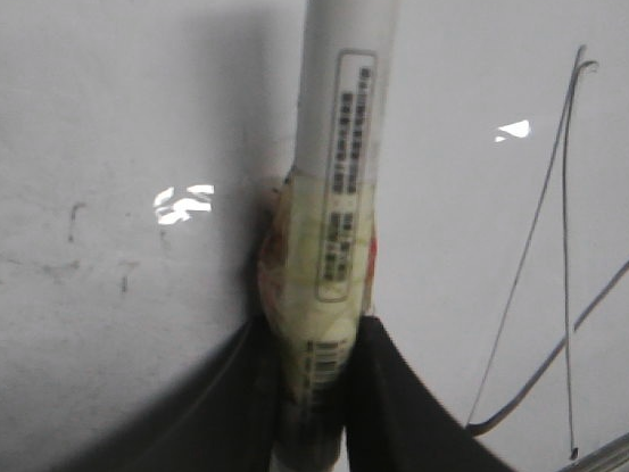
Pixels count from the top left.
1. depth of the printed label panel seen at 350,119
The z-distance from the camera to the printed label panel seen at 350,119 is 77 mm.
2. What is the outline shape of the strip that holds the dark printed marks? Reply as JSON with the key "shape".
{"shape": "long narrow rectangle with rounded corners"}
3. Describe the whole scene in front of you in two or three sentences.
A long whitish object stands in the centre, turning yellowish lower down, with dark shapes around its lower end. Behind it is a light grey surface with dark smudges and a few bright glare spots. On the right are thin, wire-like lines and a thicker dark curved one.
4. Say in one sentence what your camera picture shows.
A pale, rod-like object with a strip of dark printed marks runs down the middle of a blurry view, in front of a light grey surface with thin wires or strands at the right.
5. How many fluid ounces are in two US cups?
Two US cups hold 16 US fluid ounces.
